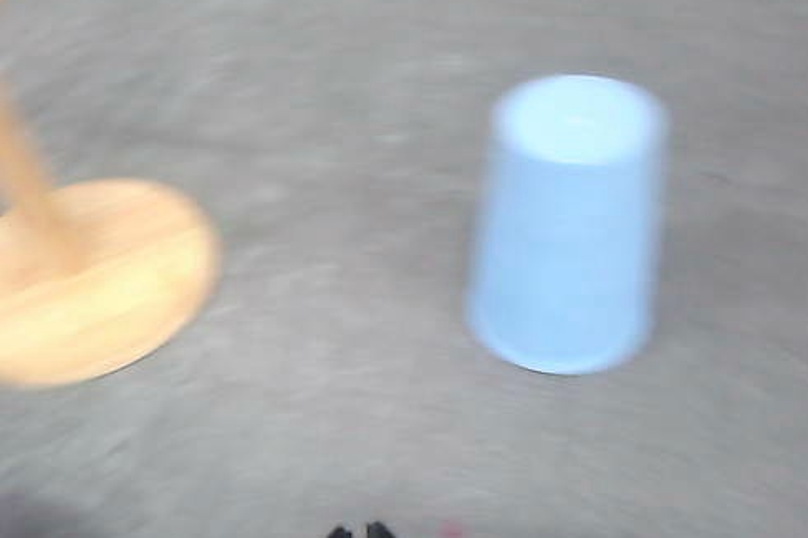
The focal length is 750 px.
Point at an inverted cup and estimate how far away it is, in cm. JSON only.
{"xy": [570, 224], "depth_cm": 29.3}
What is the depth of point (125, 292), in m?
0.397
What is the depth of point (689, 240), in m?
0.392
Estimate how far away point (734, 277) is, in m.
0.373
